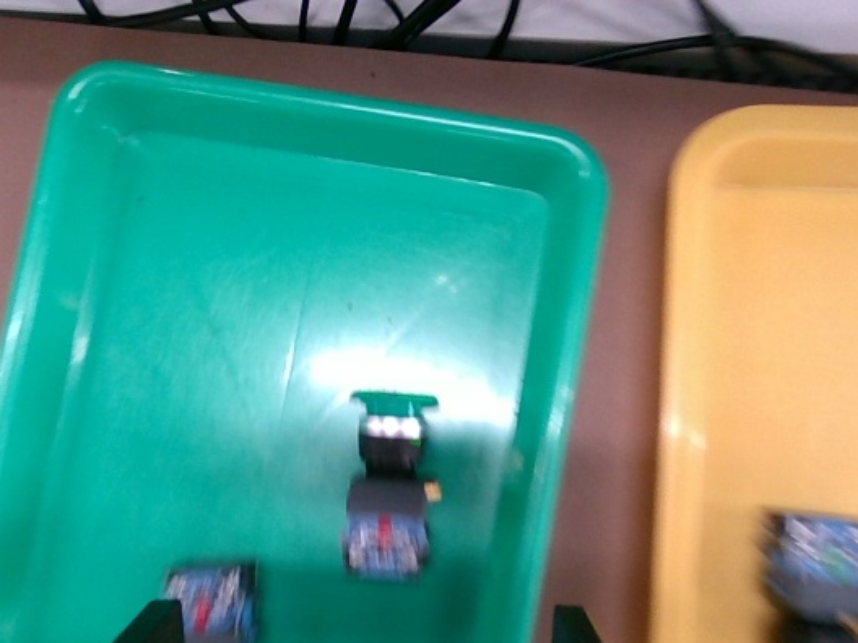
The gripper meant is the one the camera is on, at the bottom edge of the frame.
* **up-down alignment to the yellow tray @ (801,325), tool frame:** Up: 3.0 inches.
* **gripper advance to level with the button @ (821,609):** 3.2 inches.
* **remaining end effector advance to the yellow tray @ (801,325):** 5.0 inches.
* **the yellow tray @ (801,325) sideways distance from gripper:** Right: 7.4 inches.
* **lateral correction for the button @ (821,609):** Right.
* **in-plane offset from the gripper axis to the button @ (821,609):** Right: 6.9 inches / down: 1.5 inches.
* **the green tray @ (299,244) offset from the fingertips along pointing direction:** 5.8 inches.
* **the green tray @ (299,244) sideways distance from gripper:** Left: 1.7 inches.
